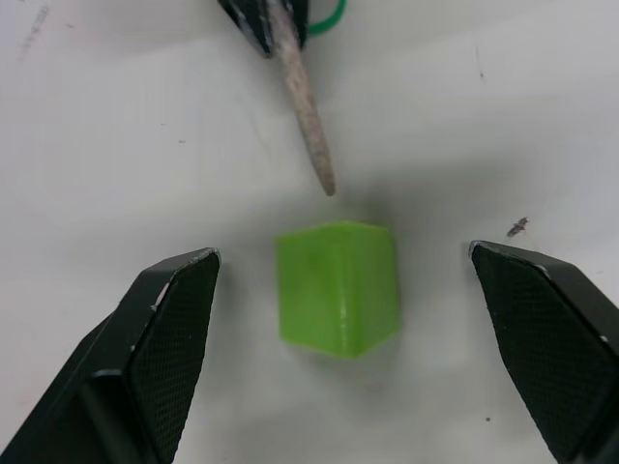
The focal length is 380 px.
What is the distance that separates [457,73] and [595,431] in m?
0.10

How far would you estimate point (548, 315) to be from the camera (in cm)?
6.9

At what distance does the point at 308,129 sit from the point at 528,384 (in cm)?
7.1

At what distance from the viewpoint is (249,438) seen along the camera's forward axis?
100 mm

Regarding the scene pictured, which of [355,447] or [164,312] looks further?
[355,447]

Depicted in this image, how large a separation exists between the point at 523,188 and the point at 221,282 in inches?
3.58

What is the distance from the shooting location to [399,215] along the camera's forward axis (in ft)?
0.35

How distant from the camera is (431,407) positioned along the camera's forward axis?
101 mm

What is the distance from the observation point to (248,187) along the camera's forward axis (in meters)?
0.11

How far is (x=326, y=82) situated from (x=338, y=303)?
0.221 ft

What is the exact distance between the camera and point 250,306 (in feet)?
0.34

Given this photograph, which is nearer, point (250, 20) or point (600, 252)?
point (250, 20)

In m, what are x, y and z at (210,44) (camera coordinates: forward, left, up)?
(0.114, 0.030, 0.056)

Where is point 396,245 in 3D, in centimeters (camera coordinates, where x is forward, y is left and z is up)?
(10.7, -2.4, -0.5)

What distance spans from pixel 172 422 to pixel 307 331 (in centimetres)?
3.4

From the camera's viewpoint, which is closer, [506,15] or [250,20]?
[250,20]

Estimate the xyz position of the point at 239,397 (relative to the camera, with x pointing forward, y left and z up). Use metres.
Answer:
(0.102, 0.019, -0.046)

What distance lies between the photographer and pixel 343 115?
11.1 centimetres

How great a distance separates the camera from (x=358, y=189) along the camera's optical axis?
0.357 ft

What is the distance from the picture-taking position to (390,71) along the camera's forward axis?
4.45 inches

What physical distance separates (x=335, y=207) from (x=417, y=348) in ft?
0.15
